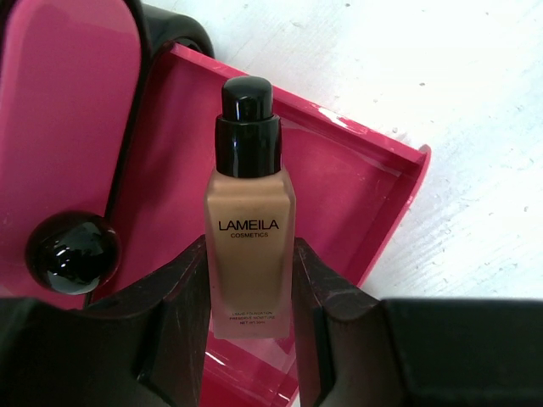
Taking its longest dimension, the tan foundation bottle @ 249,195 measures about 106 mm.
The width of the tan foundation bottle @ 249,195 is 31 mm.
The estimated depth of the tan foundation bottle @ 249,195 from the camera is 115 mm.
